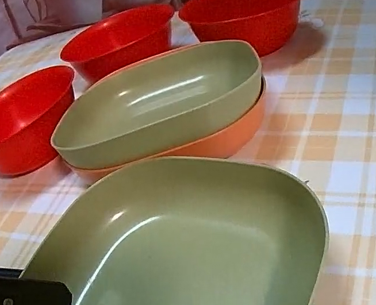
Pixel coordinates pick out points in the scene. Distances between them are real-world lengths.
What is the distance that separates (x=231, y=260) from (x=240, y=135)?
0.096 meters

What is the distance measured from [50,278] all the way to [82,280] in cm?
1.8

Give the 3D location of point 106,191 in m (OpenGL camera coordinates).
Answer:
(-0.044, -0.020, -0.230)

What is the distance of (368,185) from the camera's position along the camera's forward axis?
0.226 m

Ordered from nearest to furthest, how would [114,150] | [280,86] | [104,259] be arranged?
1. [104,259]
2. [114,150]
3. [280,86]

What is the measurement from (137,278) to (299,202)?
0.290 ft

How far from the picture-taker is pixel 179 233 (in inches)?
8.47

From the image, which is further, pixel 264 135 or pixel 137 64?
pixel 137 64

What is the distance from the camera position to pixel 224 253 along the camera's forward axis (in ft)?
0.638

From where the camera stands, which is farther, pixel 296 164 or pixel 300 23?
pixel 300 23

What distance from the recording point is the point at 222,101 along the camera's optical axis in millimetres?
243

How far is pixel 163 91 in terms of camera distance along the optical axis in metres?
0.364

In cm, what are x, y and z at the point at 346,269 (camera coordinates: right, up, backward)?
(7.5, -5.5, -18.9)

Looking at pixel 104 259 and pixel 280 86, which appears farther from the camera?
pixel 280 86

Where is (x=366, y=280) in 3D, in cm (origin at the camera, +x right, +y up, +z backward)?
(8.2, -5.8, -18.0)

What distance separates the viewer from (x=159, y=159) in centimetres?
23.0

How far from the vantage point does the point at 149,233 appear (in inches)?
8.76

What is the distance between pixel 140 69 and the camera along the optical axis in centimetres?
36.8

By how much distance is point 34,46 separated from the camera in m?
0.682

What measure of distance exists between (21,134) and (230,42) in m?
0.176

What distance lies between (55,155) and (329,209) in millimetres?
231

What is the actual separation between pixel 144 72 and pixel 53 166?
0.109 metres

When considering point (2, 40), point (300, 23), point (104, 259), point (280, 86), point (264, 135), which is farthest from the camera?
point (2, 40)
